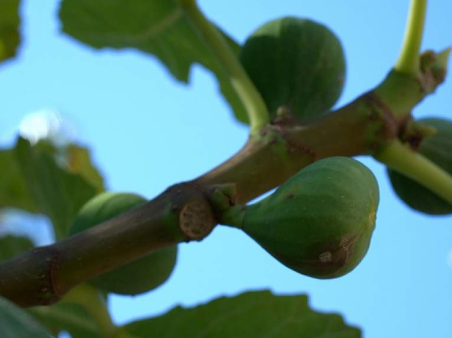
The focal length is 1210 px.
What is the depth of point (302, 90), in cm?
41.2
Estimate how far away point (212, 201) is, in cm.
34.6
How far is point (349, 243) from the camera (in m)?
0.327
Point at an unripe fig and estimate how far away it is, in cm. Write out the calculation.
Pixel: (315, 218)
Opposite edges: (252, 238), (379, 198)
Apparent span = sqrt((379 - 252)^2 + (238 - 198)^2) = 133 px
True span ≈ 3.6 cm
Depth = focal length * true span / apparent span = 1210 * 3.6 / 133 = 32.8 cm
